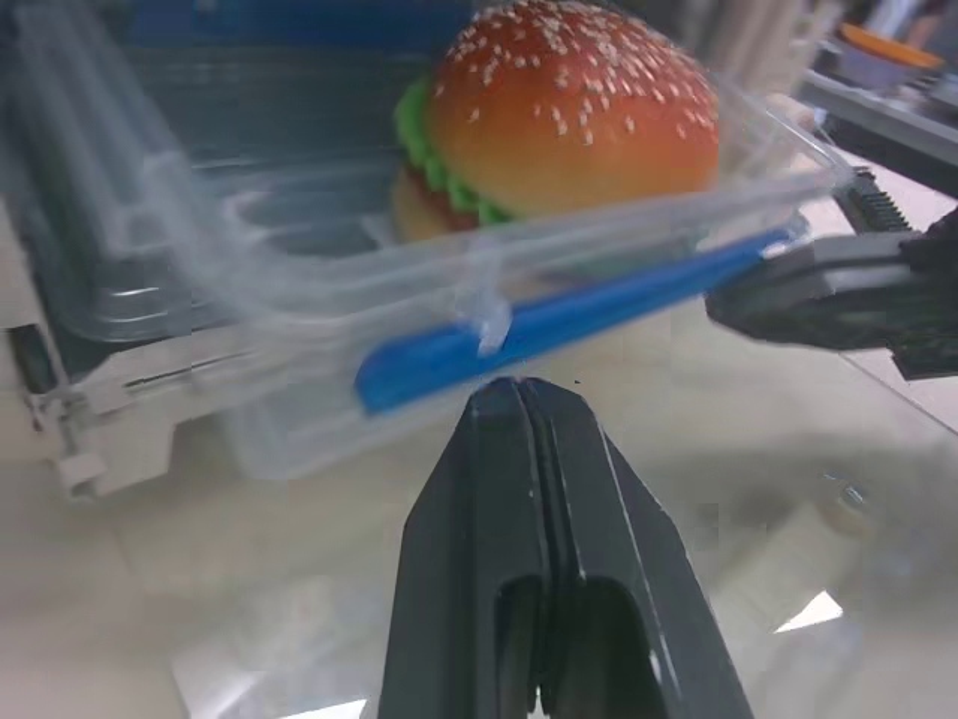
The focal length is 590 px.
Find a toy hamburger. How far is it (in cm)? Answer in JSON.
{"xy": [560, 108], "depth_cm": 16.5}
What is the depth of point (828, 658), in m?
0.161
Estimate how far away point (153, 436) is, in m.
0.136
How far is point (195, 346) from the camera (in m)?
0.123
